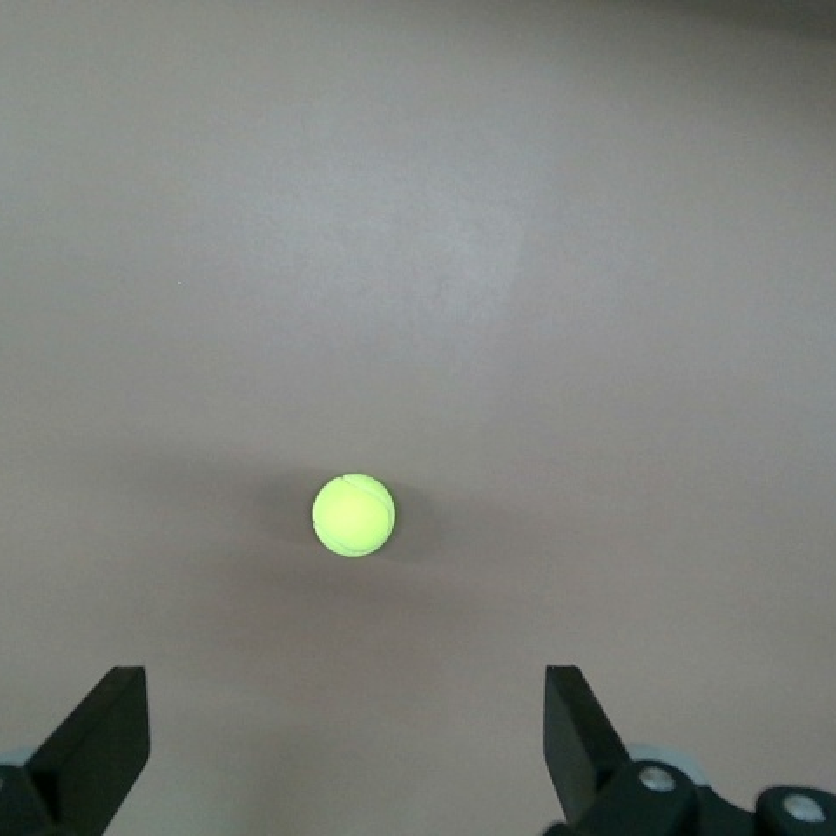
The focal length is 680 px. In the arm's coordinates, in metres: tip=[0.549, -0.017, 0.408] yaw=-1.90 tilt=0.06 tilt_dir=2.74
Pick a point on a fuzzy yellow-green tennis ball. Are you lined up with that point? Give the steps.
Fuzzy yellow-green tennis ball: pixel (352, 512)
Spot straight below the gripper: (380, 428)
Gap right in the picture ≈ -0.020 m
Gap up in the picture ≈ -0.051 m
Picture right, in the arm's axes = (cos(yaw), sin(yaw)) = (cos(-1.90), sin(-1.90)) = (-0.323, -0.946)
Picture up, in the arm's axes = (-sin(yaw), cos(yaw)) = (0.946, -0.323)
Move = gap right × picture right + gap up × picture up = -0.020 × (-0.323, -0.946) + (-0.051) × (0.946, -0.323) = (-0.042, 0.035) m
New position = tip + move = (0.549, -0.017) + (-0.042, 0.035) = (0.507, 0.018) m
Length of the move = √((-0.042)² + 0.035²) = 0.055 m
Lined up (within 0.02 m)? 0.055 ≥ 0.02, so no
